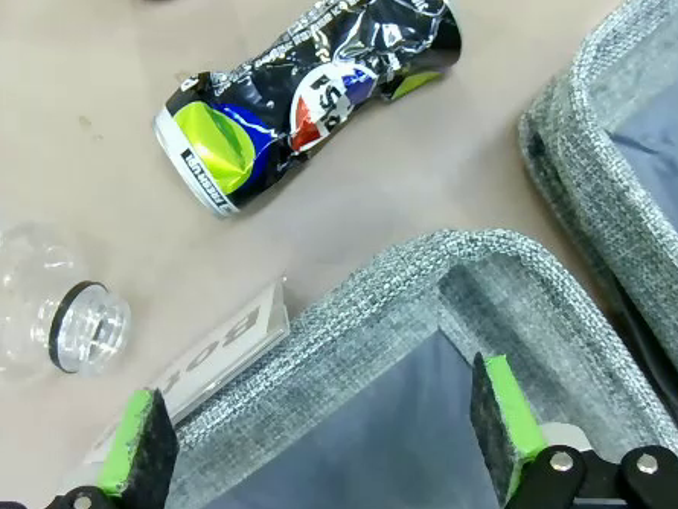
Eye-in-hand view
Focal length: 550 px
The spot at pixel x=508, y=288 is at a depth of 18.8 cm.
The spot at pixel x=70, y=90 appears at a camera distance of 27.2 cm.
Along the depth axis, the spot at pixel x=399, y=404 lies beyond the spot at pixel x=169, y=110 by 3.3 cm.
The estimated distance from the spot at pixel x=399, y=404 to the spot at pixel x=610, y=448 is 9.5 cm.
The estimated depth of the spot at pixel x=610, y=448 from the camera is 18.8 cm.
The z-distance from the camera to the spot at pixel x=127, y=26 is 27.2 cm.
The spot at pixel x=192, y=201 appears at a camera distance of 26.1 cm.
